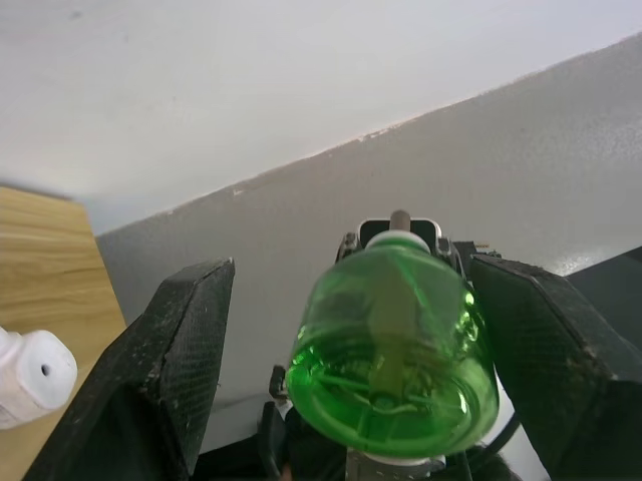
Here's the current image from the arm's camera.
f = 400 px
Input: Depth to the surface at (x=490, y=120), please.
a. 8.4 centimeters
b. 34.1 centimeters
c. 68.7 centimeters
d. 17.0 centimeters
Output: c
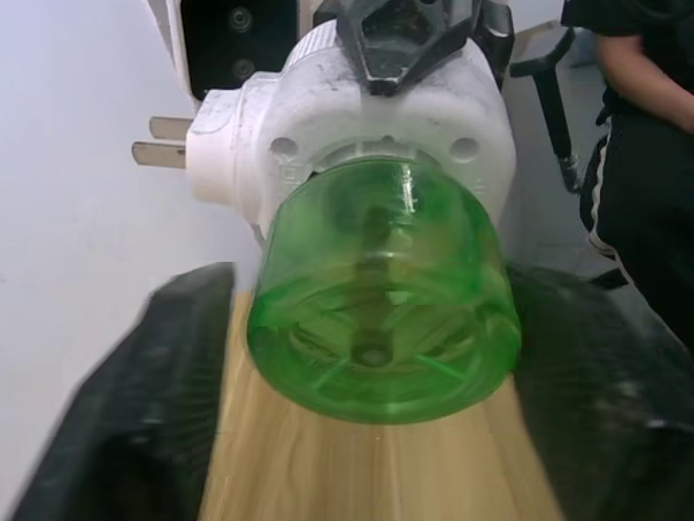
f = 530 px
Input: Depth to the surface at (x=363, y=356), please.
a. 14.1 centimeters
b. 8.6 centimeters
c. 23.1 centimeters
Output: b
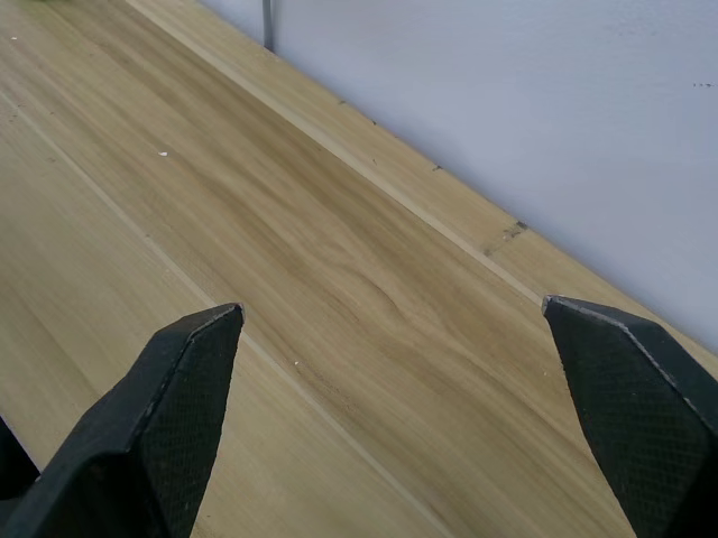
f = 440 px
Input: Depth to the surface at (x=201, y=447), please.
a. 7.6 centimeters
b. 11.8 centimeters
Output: a
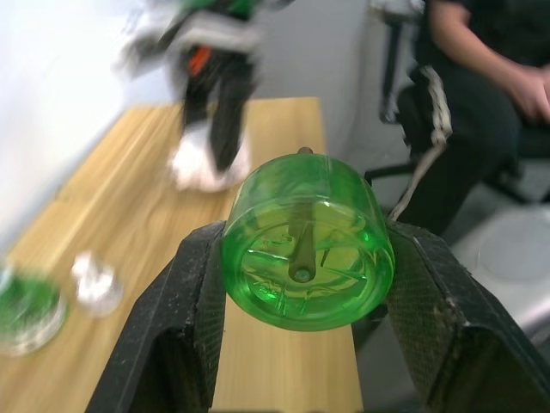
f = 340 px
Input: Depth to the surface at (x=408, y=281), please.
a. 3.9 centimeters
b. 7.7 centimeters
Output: b
